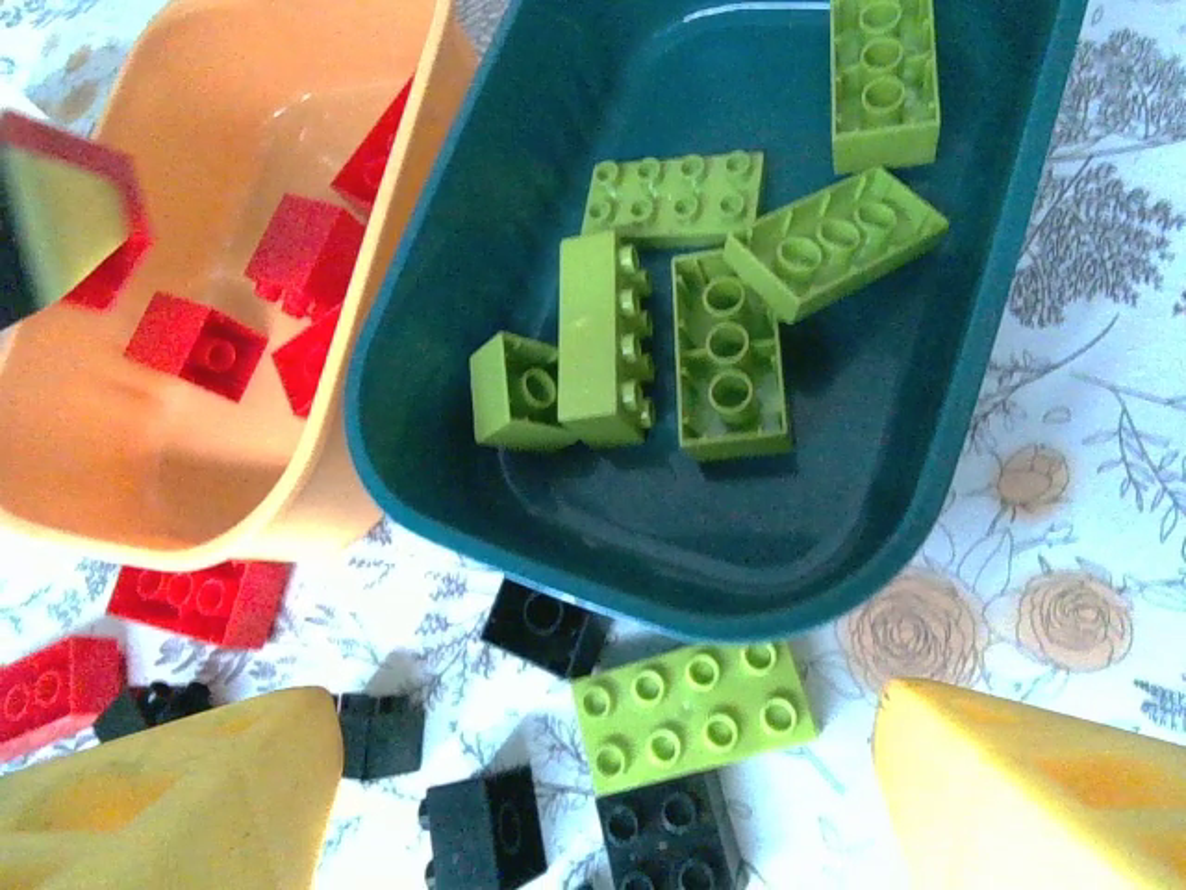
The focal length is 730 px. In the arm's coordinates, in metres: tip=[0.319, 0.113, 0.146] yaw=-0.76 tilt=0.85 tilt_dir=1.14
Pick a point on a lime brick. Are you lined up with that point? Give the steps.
Lime brick: pixel (693, 709)
Spot straight below the gripper: (748, 715)
Gap right in the image ≈ -0.015 m
Gap up in the image ≈ 0.002 m
Image right, in the arm's axes = (cos(yaw), sin(yaw)) = (cos(-0.76), sin(-0.76)) = (0.725, -0.689)
Image up, in the arm's axes = (-sin(yaw), cos(yaw)) = (0.689, 0.725)
Move = gap right × image right + gap up × image up = -0.015 × (0.725, -0.689) + 0.002 × (0.689, 0.725) = (-0.009, 0.012) m
Target = tip + move = (0.319, 0.113) + (-0.009, 0.012) = (0.310, 0.125) m
Length of the move = √((-0.009)² + 0.012²) = 0.015 m
Lined up (within 0.02 m)? 0.015 < 0.02, so yes
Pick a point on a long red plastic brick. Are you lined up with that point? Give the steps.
Long red plastic brick: pixel (60, 686)
Spot straight below the gripper: (748, 715)
Gap right in the image ≈ -0.259 m
Gap up in the image ≈ 0.013 m
Image right, in the arm's axes = (cos(yaw), sin(yaw)) = (cos(-0.76), sin(-0.76)) = (0.725, -0.689)
Image up, in the arm's axes = (-sin(yaw), cos(yaw)) = (0.689, 0.725)
Move = gap right × image right + gap up × image up = -0.259 × (0.725, -0.689) + 0.013 × (0.689, 0.725) = (-0.179, 0.188) m
Target = tip + move = (0.319, 0.113) + (-0.179, 0.188) = (0.140, 0.301) m
Length of the move = √((-0.179)² + 0.188²) = 0.260 m
Lined up (within 0.02 m)? 0.260 ≥ 0.02, so no
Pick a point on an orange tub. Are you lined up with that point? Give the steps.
Orange tub: pixel (245, 101)
Spot straight below the gripper: (748, 715)
Gap right in the image ≈ -0.212 m
Gap up in the image ≈ 0.275 m
Image right, in the arm's axes = (cos(yaw), sin(yaw)) = (cos(-0.76), sin(-0.76)) = (0.725, -0.689)
Image up, in the arm's axes = (-sin(yaw), cos(yaw)) = (0.689, 0.725)
Move = gap right × image right + gap up × image up = -0.212 × (0.725, -0.689) + 0.275 × (0.689, 0.725) = (0.036, 0.345) m
Target = tip + move = (0.319, 0.113) + (0.036, 0.345) = (0.355, 0.458) m
Length of the move = √(0.036² + 0.345²) = 0.347 m
Lined up (within 0.02 m)? 0.347 ≥ 0.02, so no
